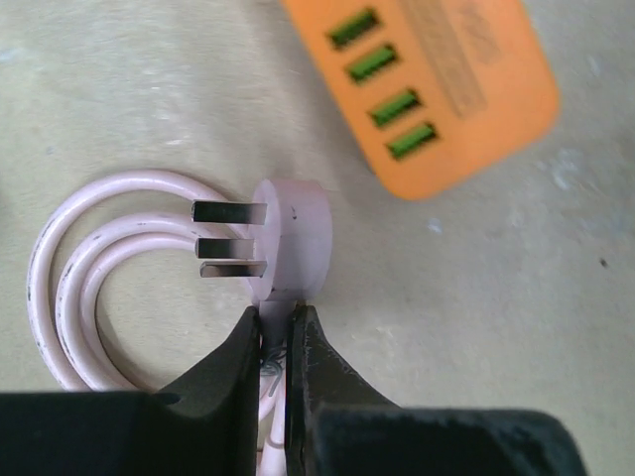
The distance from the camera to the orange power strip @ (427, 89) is 4.2 in.
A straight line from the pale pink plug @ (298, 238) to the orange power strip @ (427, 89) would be 2.0 in long.
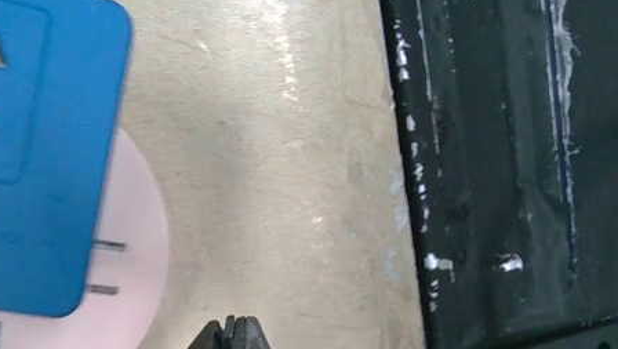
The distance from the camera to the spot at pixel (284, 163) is 8.1 in.
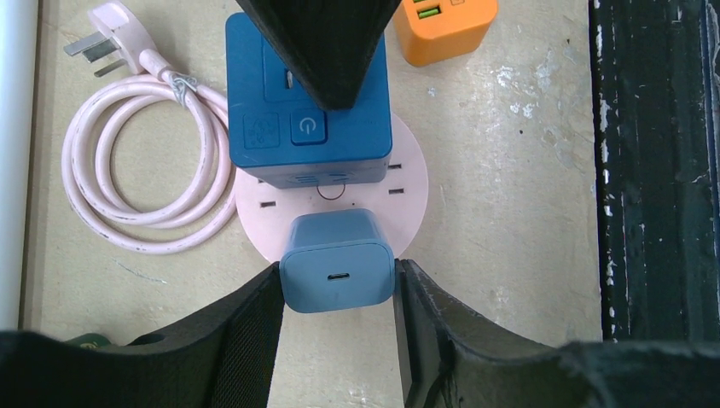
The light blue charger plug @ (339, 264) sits 5.2 in from the camera.
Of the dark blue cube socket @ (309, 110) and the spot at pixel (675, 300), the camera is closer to the dark blue cube socket @ (309, 110).
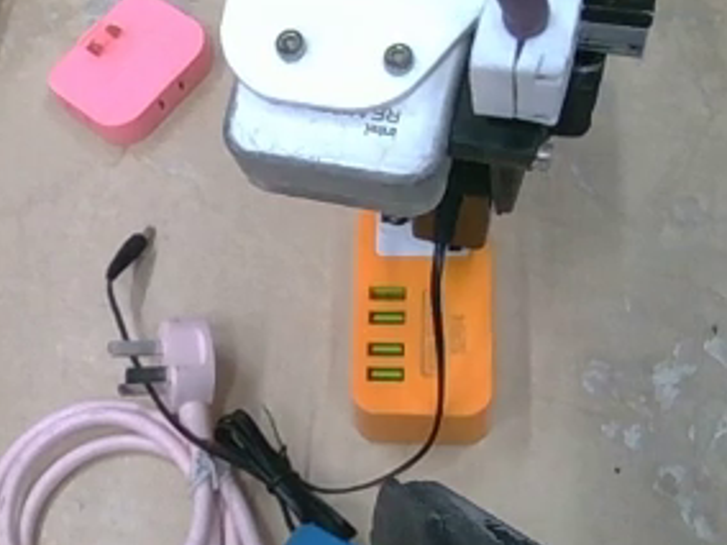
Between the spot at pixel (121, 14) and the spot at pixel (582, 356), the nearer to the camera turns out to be the spot at pixel (582, 356).
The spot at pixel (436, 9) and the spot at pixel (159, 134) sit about 11.9 in from each other.
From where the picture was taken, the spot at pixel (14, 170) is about 19.2 in away.
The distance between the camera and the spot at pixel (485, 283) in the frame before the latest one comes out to 8.3 in.
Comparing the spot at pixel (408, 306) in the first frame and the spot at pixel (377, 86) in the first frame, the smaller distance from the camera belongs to the spot at pixel (377, 86) in the first frame.
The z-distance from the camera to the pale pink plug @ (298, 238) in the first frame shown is 4.8 in.
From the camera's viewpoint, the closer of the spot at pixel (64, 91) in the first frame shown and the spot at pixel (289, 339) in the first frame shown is the spot at pixel (289, 339) in the first frame shown.
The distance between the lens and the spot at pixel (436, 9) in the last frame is 8.0 in.
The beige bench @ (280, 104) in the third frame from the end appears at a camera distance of 8.1 in.
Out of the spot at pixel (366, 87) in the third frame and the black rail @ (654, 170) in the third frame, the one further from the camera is the black rail @ (654, 170) in the third frame.
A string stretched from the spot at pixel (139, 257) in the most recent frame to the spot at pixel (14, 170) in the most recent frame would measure 3.2 in.
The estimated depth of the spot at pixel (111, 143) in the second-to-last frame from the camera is 8.8 in.
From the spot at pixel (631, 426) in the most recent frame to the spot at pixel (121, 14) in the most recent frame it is 11.1 in.
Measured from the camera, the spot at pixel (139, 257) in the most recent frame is 18.1 in away.
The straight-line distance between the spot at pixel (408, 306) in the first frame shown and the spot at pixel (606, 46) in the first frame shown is 4.0 in.
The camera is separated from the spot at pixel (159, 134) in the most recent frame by 19.2 in.
